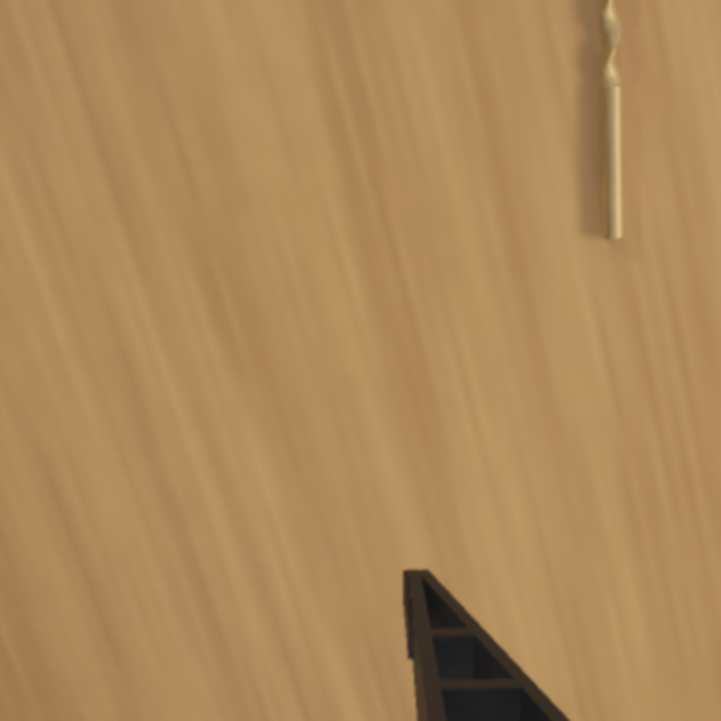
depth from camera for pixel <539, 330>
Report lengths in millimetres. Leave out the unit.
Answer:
200
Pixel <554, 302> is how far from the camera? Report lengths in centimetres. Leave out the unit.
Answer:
19.8
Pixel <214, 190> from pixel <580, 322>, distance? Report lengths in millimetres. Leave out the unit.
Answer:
75
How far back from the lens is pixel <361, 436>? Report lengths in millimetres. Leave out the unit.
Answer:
205
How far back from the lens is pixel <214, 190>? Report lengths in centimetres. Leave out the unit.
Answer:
19.3
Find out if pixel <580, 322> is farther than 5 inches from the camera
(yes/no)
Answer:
Yes.
